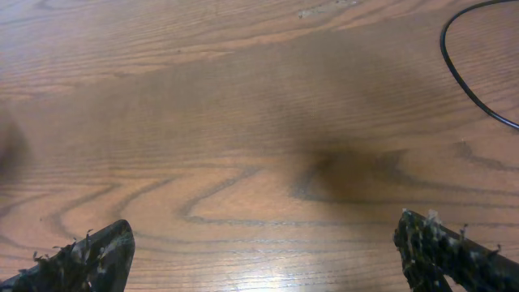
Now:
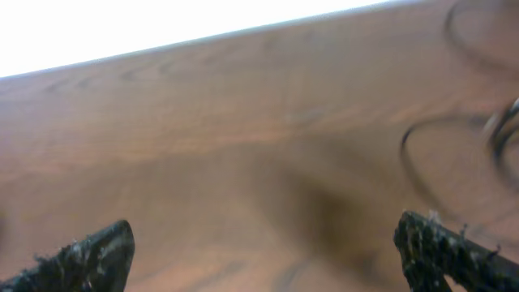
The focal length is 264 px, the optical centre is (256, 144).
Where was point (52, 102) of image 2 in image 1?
[45, 18]
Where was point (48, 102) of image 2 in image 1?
[41, 18]
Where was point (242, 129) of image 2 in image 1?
[253, 31]
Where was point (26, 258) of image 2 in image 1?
[50, 170]
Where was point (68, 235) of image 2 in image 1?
[85, 149]
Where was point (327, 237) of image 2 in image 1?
[347, 138]
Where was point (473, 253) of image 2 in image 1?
on the gripper
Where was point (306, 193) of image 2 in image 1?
[325, 95]
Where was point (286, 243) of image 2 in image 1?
[304, 146]
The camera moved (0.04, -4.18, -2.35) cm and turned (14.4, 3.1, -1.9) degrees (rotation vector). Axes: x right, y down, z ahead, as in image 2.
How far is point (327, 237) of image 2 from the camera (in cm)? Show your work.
In image 1: (347, 138)
Lens distortion: small
With the camera's turn undone = (347, 138) rotated by (-14.4, -3.1, 1.9) degrees = (333, 208)
Disparity in y = 208 - 237 = -29 px
Pixels from centre = 208 - 144 = 64 px
Depth = (focal length × move down - pixels from centre × move ahead) / disparity = (264 × (-4.18) - 64 × (-2.35)) / (-29) = (-1103.52 - (-150.4)) / (-29) = -953.12 / (-29) = 32.9 cm
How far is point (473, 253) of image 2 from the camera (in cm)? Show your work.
In image 1: it moves with the camera, so can't triangulate
Estimated depth ≈ 6.6 cm
